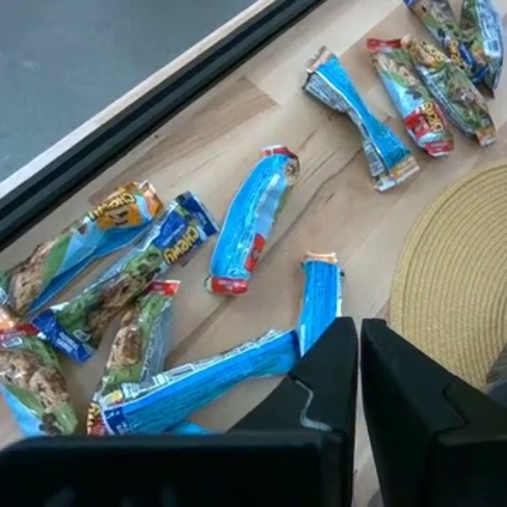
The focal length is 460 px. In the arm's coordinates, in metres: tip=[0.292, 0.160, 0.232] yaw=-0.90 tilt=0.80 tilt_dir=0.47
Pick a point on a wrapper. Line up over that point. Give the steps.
Wrapper: at (20, 289)
Spot straight below the gripper: (264, 422)
Gap right in the picture ≈ -0.160 m
Gap up in the picture ≈ 0.072 m
Picture right, in the arm's axes = (cos(yaw), sin(yaw)) = (cos(-0.90), sin(-0.90)) = (0.622, -0.783)
Picture up, in the arm's axes = (-sin(yaw), cos(yaw)) = (0.783, 0.622)
Move = gap right * picture right + gap up * picture up = -0.160 * (0.622, -0.783) + 0.072 * (0.783, 0.622) = (-0.043, 0.170) m
Goal = tip + move = (0.292, 0.160) + (-0.043, 0.170) = (0.249, 0.330) m
Distance to move = sqrt((-0.043)^2 + 0.170^2) = 0.175 m
Lined up to begin with (within 0.02 m)? 0.175 >= 0.02, so no
